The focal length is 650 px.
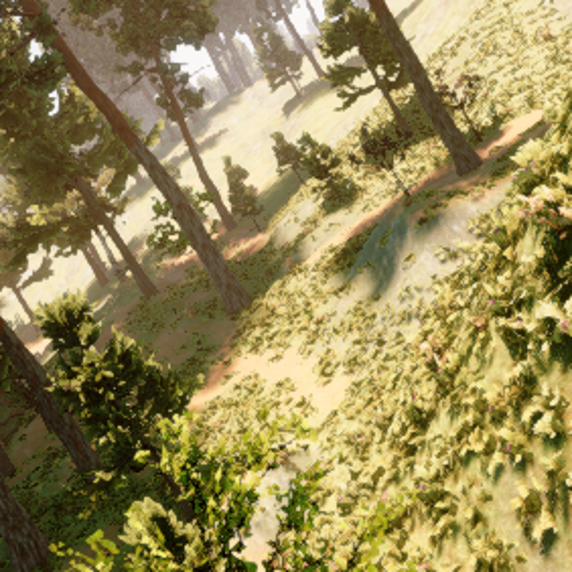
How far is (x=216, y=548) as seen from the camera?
424 inches

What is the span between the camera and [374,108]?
3843 centimetres

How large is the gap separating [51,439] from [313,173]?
52.2ft

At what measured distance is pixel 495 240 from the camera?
1139 cm

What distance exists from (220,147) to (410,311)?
59.1 m

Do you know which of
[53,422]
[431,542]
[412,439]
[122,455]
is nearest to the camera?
[431,542]

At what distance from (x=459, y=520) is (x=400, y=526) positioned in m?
1.74

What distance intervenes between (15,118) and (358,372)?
80.4ft

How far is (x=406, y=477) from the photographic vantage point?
12784mm

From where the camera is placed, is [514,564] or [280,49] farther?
[280,49]

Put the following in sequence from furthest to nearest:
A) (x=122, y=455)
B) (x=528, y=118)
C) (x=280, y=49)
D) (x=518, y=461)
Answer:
(x=280, y=49) → (x=528, y=118) → (x=122, y=455) → (x=518, y=461)

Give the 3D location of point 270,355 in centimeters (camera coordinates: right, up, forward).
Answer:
(-63, -226, 2296)

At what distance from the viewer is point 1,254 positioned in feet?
186

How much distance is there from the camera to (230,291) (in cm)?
2962

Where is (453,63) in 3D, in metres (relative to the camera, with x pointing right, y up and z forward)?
(8.82, 12.00, 34.32)

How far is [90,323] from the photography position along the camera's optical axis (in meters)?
14.8

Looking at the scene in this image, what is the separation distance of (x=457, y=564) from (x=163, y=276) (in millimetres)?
32822

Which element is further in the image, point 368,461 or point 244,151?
point 244,151

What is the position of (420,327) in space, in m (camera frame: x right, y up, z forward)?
(3.18, -0.88, 16.34)

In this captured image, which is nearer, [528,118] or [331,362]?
[331,362]

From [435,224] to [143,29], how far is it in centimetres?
3049

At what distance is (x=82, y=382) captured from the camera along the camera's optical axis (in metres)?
14.9

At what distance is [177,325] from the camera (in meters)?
32.1
